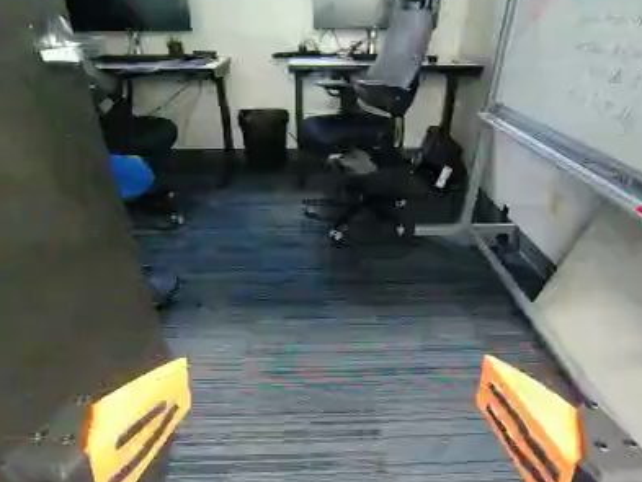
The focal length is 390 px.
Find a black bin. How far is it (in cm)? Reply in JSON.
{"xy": [265, 124], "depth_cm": 289.7}
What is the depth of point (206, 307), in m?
1.665
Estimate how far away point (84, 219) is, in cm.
73.0
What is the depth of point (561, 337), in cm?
142.7
